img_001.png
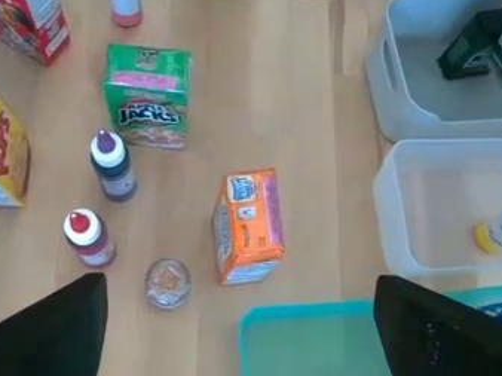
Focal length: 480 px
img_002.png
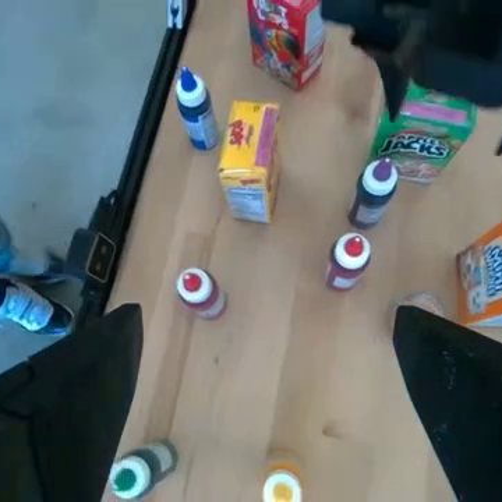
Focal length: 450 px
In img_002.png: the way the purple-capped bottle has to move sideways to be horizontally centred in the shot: left.
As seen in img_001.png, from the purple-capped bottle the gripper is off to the right.
